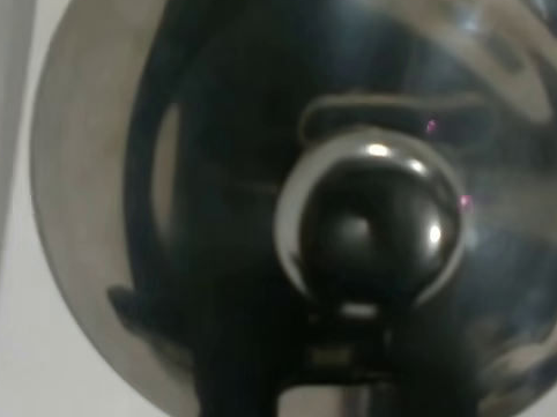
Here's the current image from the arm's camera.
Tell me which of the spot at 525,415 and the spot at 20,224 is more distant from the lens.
spot at 20,224

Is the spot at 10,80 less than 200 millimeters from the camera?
No

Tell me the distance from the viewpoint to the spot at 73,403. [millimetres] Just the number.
350

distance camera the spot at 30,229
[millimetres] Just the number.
348

